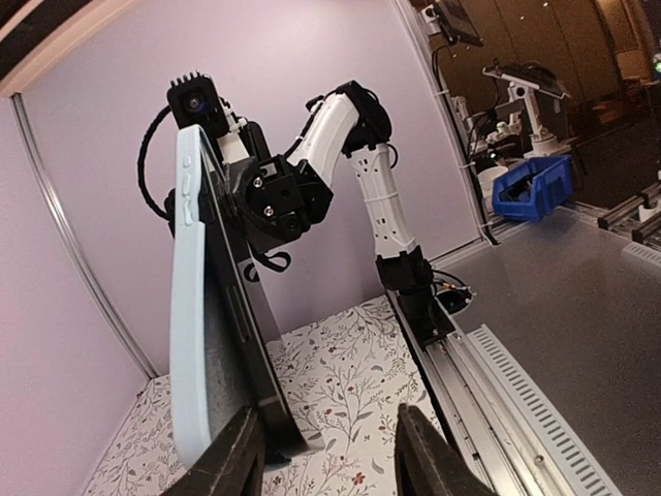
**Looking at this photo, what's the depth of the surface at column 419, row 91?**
Estimated at 751 mm.

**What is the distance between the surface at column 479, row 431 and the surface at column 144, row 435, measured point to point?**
Roughly 670 mm.

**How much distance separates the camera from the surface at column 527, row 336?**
476 mm.

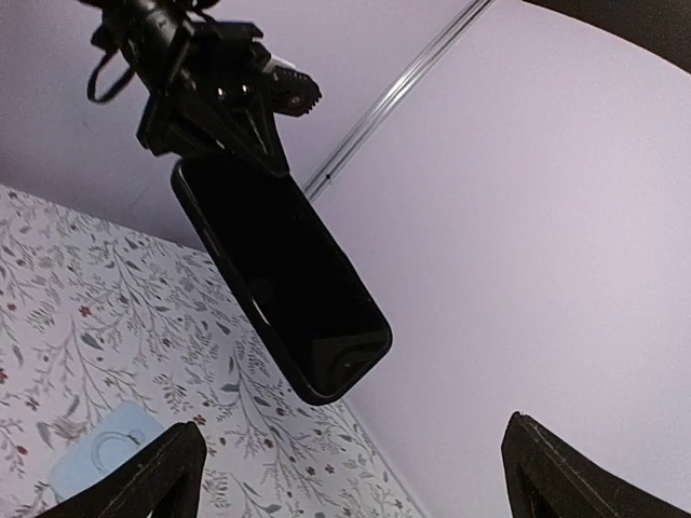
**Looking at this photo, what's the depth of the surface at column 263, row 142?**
Estimated at 212 mm.

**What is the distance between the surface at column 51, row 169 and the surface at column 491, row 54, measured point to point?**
Roughly 928 mm.

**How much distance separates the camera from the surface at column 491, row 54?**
699 mm.

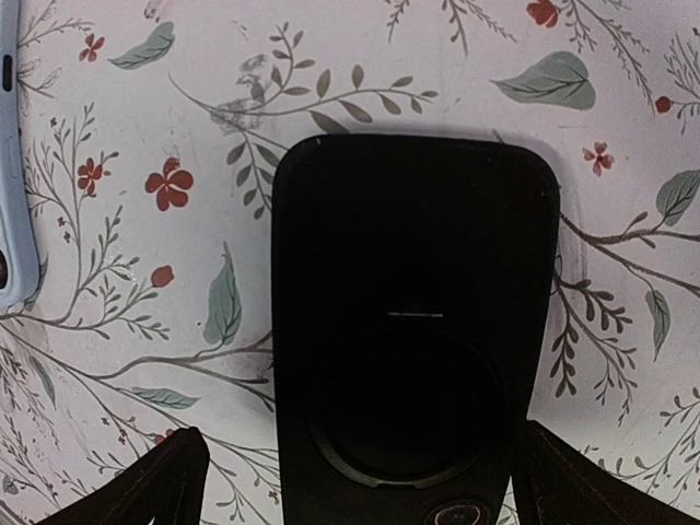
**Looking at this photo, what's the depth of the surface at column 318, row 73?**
Estimated at 97 mm.

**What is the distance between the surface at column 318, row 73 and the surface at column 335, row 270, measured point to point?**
Roughly 56 mm.

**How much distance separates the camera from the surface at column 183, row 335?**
112 mm.

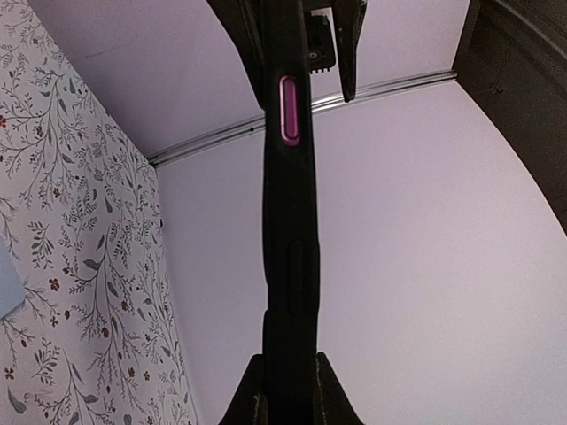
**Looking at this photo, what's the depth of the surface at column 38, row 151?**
Estimated at 303 mm.

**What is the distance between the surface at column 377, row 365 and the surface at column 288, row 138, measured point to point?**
Roughly 566 mm.

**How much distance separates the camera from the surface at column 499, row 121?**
2413 mm.

